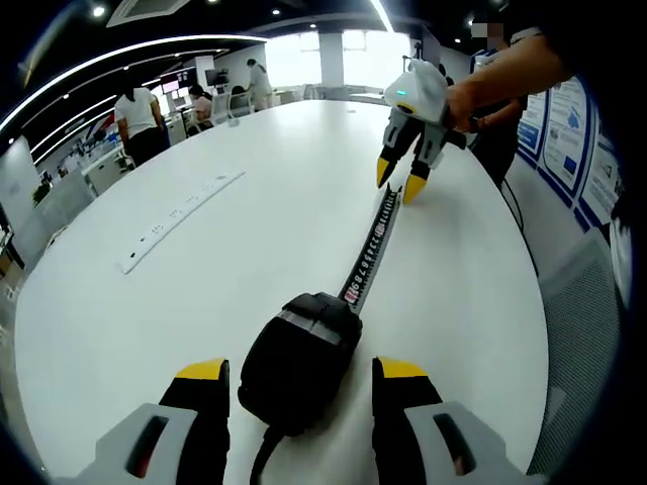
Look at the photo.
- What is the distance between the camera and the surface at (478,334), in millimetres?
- Approximately 156 mm
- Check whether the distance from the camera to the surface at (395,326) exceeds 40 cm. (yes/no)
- No
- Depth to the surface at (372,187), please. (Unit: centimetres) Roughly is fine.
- Approximately 34 cm
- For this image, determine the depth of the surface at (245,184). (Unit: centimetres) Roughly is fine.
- Approximately 36 cm
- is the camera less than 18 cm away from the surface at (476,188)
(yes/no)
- No
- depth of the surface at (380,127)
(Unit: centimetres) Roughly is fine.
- Approximately 69 cm
